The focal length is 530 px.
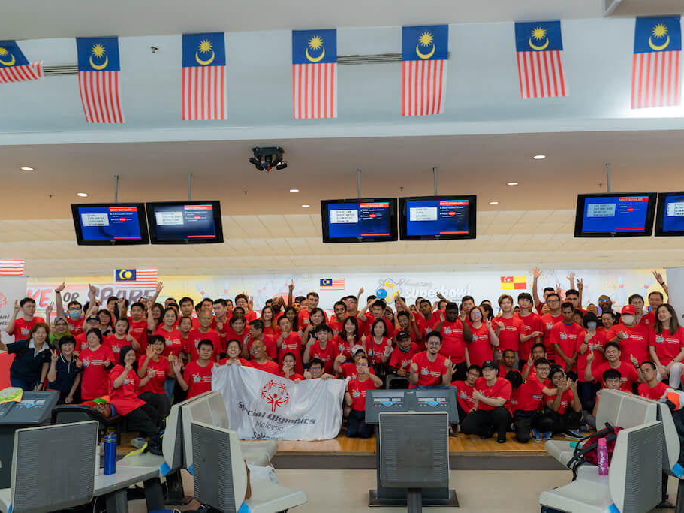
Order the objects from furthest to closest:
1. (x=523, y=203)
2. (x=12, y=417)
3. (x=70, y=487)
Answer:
(x=523, y=203) > (x=12, y=417) > (x=70, y=487)

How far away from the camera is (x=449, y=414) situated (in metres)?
4.48

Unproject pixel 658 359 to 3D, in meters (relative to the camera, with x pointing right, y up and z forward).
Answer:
(3.82, -1.24, 6.33)

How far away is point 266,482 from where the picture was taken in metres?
3.69

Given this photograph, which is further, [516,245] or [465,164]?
[516,245]

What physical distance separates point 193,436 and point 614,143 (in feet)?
15.6

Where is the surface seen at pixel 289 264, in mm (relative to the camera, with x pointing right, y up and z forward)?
(-1558, -222, 15689)

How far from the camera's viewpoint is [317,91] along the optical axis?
15.0 ft

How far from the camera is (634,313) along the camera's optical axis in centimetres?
673

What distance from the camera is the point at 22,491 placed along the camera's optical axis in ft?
10.4

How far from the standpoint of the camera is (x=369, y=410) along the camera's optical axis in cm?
452

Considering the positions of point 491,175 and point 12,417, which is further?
point 491,175

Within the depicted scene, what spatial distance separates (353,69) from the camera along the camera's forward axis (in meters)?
5.25

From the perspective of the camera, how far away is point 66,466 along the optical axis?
331 centimetres

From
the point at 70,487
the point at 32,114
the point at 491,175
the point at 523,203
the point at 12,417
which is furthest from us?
the point at 523,203

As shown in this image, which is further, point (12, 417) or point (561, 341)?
point (561, 341)

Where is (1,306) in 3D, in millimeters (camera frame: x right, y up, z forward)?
(-4544, -660, 7108)

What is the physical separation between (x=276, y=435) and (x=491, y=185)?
422 centimetres

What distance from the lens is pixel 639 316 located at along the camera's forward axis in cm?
685

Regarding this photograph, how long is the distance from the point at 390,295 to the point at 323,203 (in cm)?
1023

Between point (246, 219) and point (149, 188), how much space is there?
4.12 metres

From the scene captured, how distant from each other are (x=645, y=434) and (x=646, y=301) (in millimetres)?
14165

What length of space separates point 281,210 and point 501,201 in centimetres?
350
